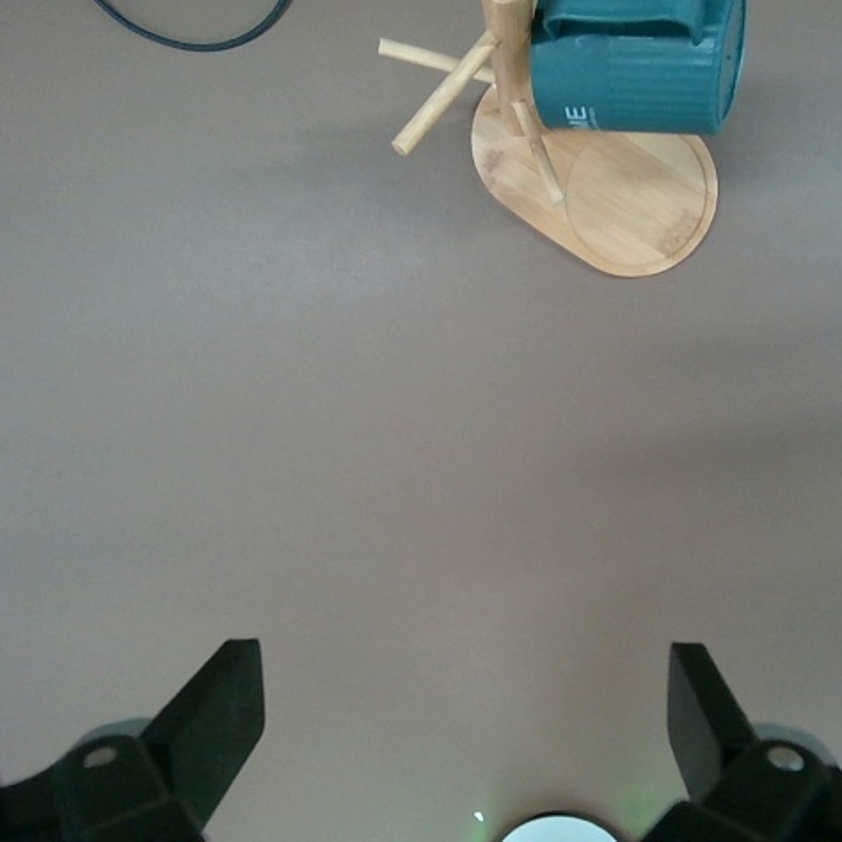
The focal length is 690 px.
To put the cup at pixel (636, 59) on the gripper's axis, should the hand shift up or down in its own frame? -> up
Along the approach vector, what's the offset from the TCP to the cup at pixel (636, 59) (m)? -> 0.194 m
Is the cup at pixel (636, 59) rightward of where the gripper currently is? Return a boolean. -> true
